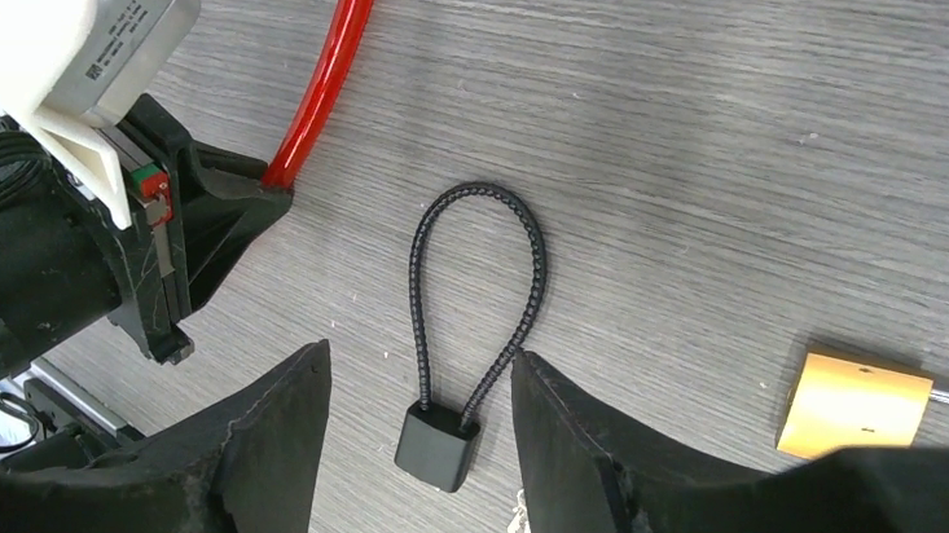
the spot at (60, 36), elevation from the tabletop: 14.0 cm
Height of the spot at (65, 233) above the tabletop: 12.4 cm
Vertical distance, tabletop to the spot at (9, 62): 14.8 cm
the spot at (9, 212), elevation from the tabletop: 13.4 cm
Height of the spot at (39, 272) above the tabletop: 13.3 cm
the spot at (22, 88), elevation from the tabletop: 14.6 cm
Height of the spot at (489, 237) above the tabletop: 0.0 cm
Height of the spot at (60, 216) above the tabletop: 12.4 cm
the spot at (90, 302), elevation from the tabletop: 12.0 cm
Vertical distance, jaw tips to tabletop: 9.3 cm
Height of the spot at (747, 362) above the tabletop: 0.0 cm
